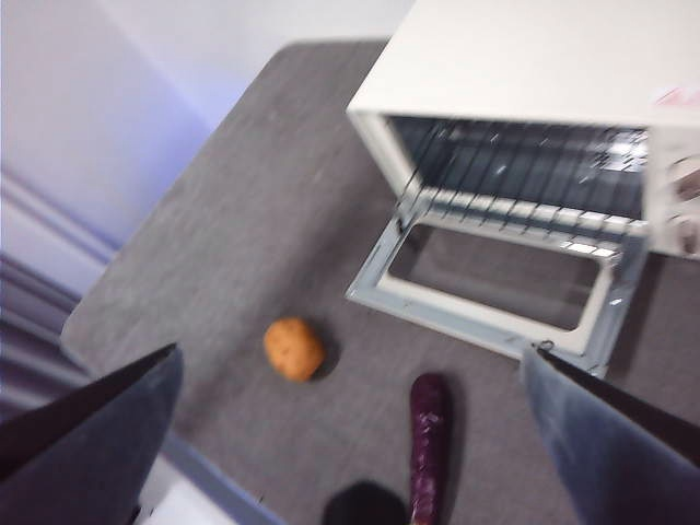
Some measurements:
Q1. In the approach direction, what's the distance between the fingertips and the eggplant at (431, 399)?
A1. 30 cm

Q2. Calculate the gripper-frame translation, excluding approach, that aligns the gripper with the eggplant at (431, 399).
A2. right: 7 cm, then down: 24 cm

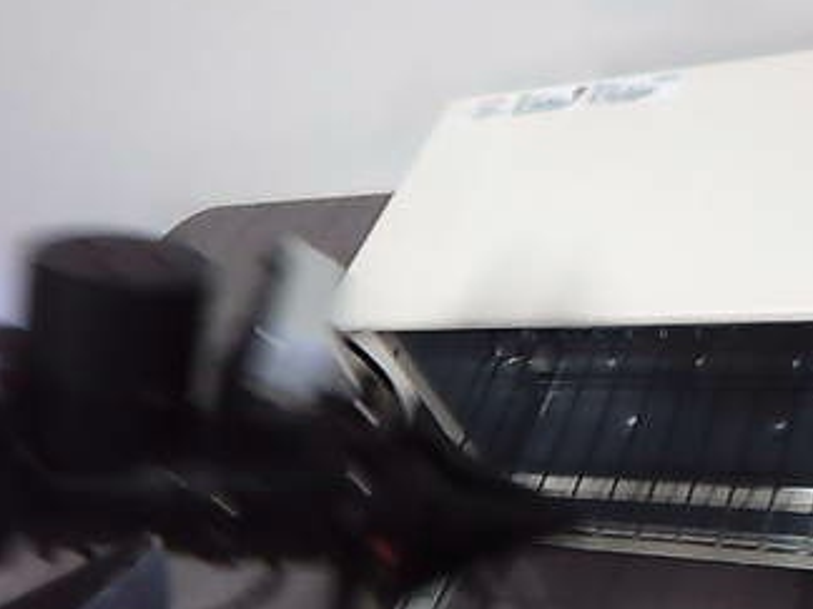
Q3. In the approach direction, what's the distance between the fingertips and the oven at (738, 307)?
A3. 36 cm

